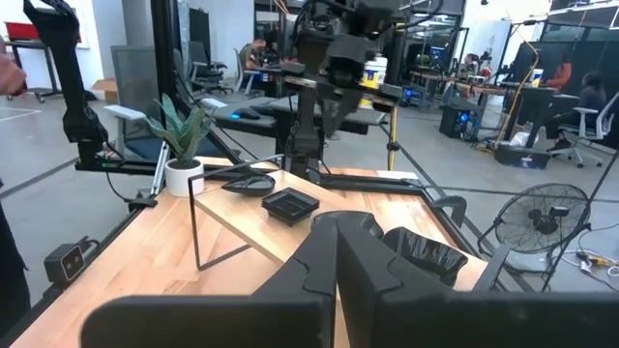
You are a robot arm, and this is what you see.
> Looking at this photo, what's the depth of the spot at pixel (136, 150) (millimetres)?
1886
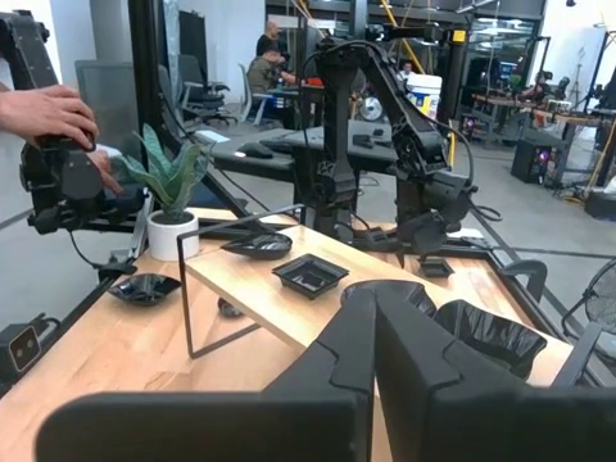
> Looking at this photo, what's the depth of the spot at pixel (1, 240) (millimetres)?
2683
